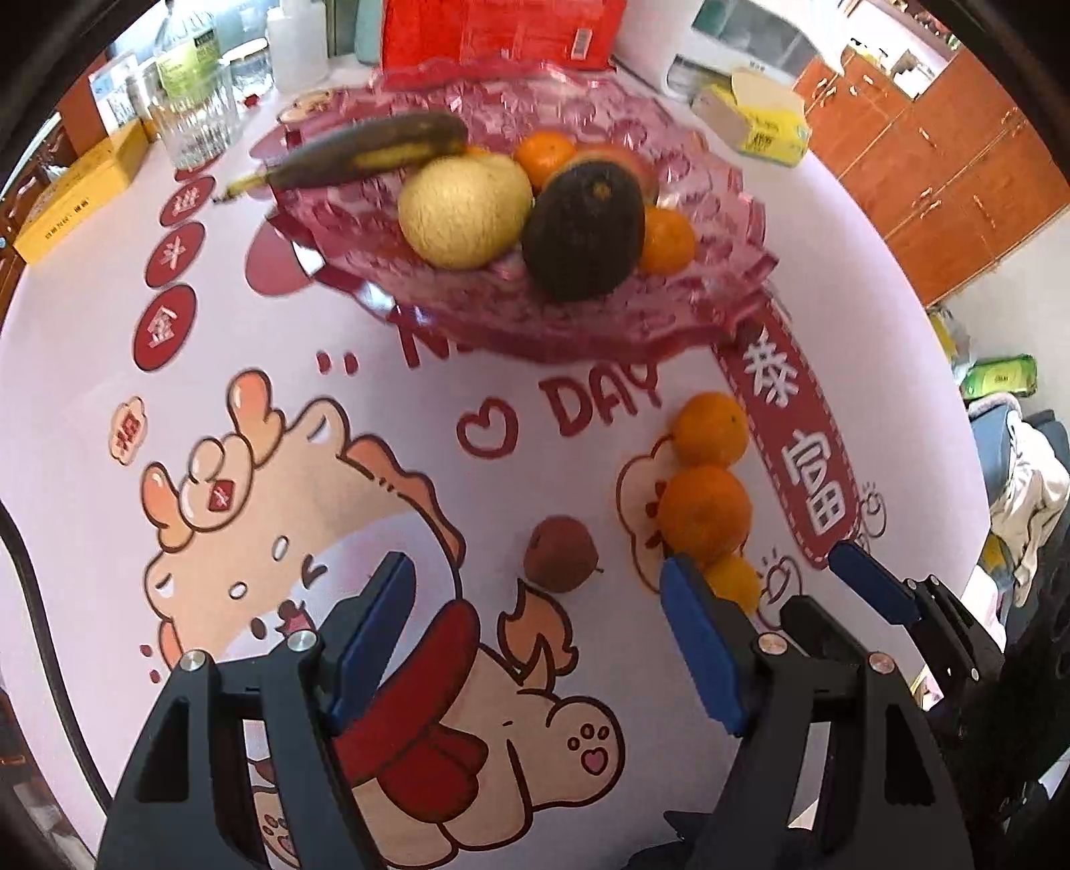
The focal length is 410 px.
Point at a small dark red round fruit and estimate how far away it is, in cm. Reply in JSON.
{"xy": [562, 554], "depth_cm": 17.1}
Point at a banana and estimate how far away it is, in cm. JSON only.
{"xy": [366, 149], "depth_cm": 12.2}
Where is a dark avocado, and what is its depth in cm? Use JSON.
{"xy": [581, 239], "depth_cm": 15.1}
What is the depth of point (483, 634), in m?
0.17
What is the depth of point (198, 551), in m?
0.15
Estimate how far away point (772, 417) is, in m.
0.24
